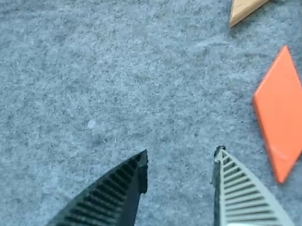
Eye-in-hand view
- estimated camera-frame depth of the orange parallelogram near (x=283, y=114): 0.13 m
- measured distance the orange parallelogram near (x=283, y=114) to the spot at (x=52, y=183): 0.14 m
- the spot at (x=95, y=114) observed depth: 0.16 m
